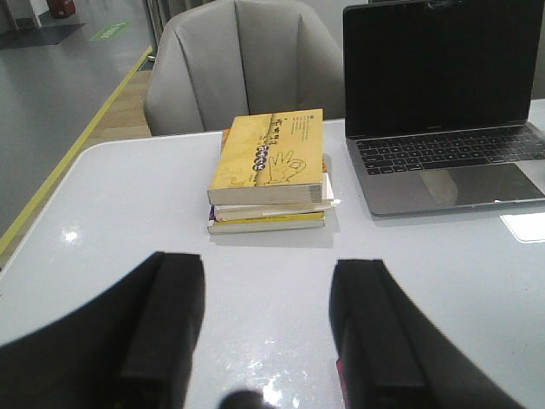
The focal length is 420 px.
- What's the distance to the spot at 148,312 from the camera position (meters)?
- 0.088 m.
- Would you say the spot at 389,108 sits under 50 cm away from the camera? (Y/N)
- N.
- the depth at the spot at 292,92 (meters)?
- 1.024 m.
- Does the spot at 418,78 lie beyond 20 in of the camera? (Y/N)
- Y.
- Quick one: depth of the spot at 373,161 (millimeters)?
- 648 mm.
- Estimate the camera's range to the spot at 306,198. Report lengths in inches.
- 20.8 in.
